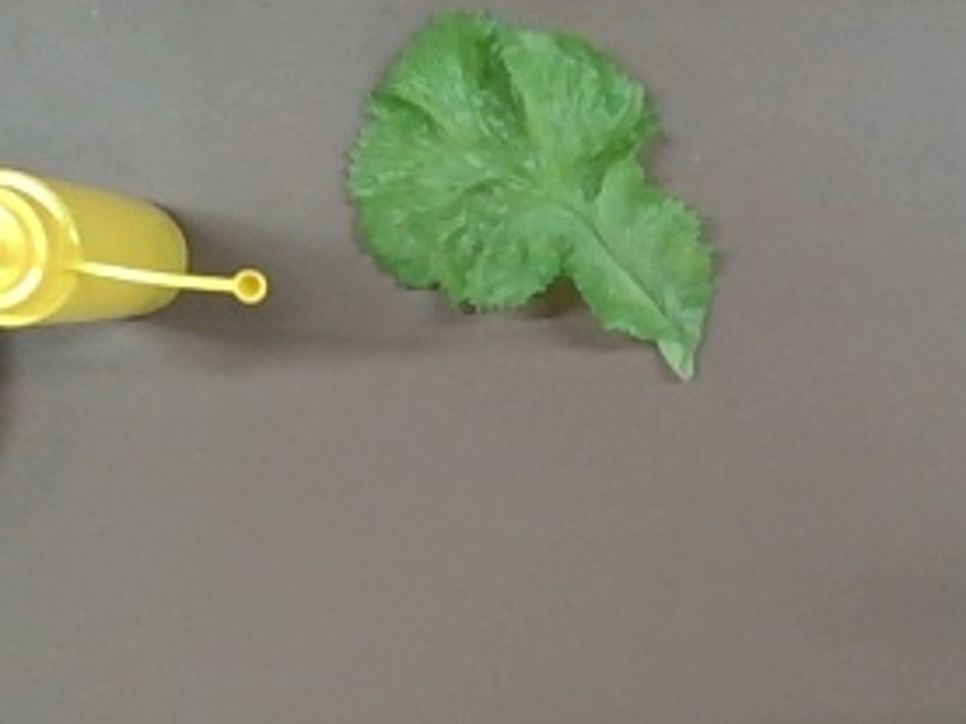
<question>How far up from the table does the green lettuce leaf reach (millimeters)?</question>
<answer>Approx. 24mm</answer>
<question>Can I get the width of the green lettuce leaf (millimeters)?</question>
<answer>Approx. 142mm</answer>
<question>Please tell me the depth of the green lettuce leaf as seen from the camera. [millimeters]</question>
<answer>Approx. 538mm</answer>
